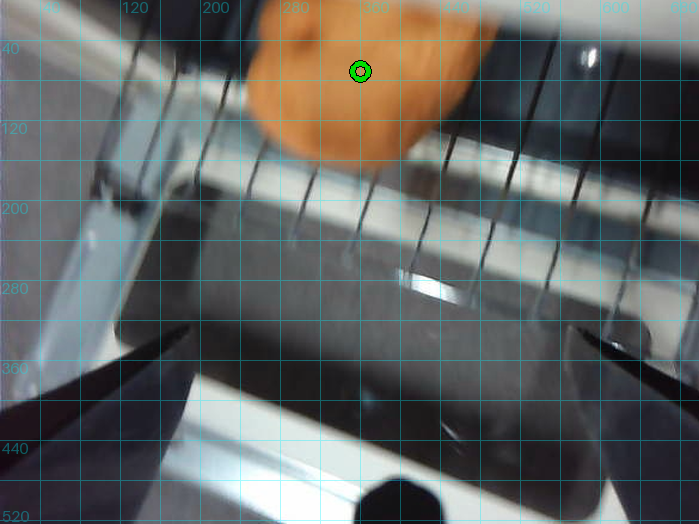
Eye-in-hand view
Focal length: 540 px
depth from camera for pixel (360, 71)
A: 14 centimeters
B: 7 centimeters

A

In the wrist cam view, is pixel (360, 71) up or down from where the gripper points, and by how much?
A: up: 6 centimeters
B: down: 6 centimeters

A

